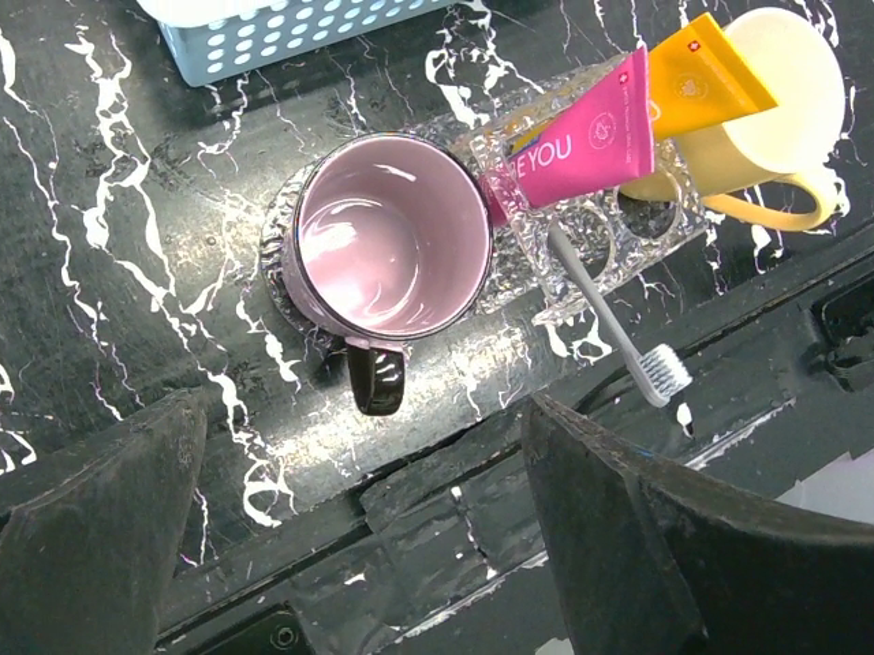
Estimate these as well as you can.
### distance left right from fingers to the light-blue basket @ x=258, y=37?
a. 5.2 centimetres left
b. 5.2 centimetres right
a

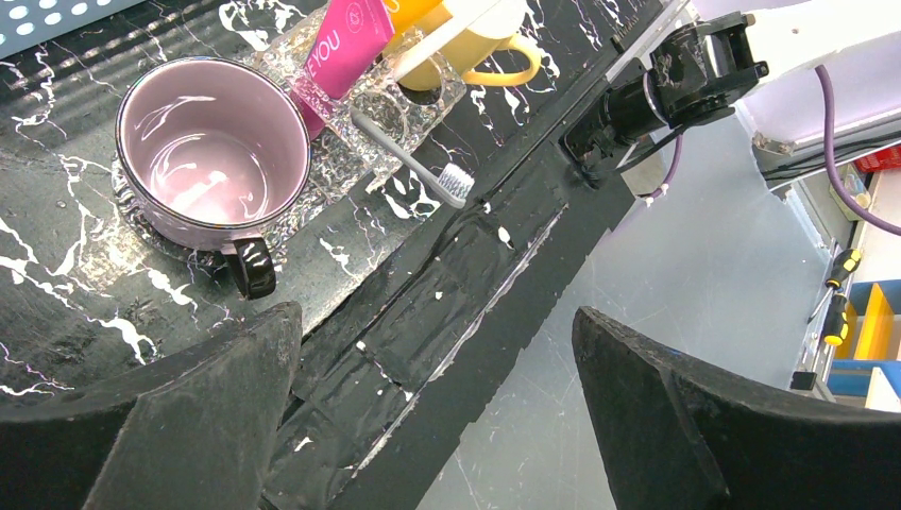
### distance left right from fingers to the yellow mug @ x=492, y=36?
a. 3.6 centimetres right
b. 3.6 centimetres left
a

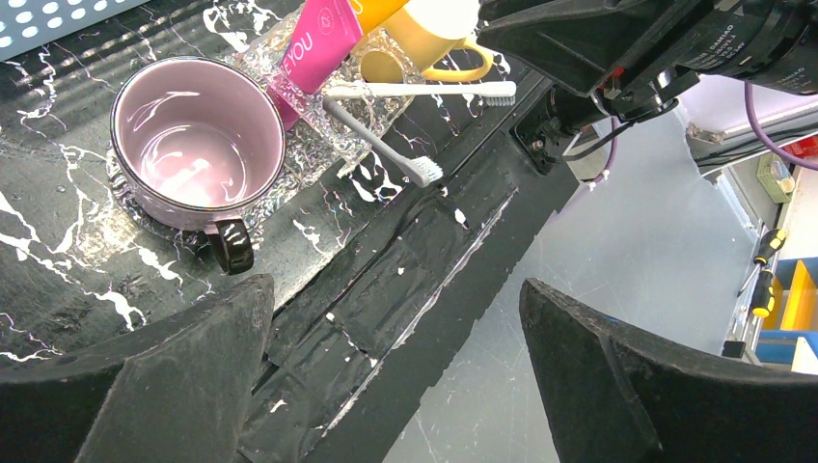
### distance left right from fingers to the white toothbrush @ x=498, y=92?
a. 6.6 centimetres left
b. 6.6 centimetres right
b

